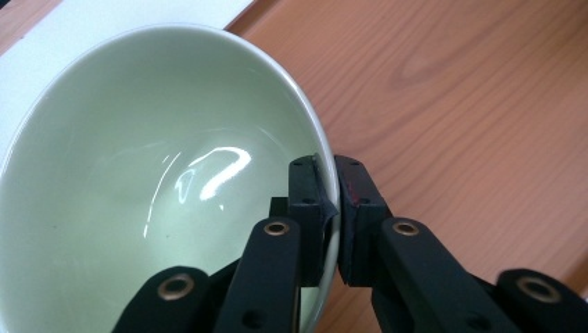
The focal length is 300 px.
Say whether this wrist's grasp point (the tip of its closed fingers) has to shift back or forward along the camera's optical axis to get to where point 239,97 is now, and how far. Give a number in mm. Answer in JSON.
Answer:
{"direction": "forward", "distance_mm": 25}

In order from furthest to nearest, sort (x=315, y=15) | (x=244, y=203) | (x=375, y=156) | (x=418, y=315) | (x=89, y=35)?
(x=89, y=35)
(x=315, y=15)
(x=375, y=156)
(x=244, y=203)
(x=418, y=315)

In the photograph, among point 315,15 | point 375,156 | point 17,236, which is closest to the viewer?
point 17,236

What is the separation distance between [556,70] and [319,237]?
203 millimetres

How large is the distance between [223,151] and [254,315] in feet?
0.426

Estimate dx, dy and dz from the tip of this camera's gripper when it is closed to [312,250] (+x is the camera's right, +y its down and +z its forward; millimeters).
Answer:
(-5, 14, -36)

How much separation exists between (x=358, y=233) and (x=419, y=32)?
0.183 metres

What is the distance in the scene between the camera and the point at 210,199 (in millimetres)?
172

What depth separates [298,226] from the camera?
0.234 ft

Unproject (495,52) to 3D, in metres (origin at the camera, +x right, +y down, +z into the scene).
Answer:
(0.130, -0.074, 0.193)

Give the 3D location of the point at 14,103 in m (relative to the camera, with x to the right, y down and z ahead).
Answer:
(-0.240, -0.055, 0.257)

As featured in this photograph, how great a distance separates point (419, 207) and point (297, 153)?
0.278 feet

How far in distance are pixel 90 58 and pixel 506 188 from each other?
0.698 ft

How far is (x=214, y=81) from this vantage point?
0.132 metres

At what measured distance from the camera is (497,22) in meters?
0.198

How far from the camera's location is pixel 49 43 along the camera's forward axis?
270 mm

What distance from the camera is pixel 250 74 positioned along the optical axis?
113 millimetres

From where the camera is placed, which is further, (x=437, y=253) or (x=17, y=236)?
(x=17, y=236)

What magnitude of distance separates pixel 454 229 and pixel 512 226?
0.030 metres

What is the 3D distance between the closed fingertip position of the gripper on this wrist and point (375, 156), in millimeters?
87

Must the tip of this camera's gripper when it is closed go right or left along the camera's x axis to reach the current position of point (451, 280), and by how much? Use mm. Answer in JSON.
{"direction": "right", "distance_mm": 19}

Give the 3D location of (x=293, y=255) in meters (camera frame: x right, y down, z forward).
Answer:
(0.000, 0.018, 0.062)

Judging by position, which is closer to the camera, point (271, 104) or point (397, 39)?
point (271, 104)

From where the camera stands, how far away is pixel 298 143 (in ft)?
0.442

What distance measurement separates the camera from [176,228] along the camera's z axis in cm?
17.1

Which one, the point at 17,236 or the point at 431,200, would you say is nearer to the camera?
the point at 17,236

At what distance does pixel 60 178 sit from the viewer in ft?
0.449
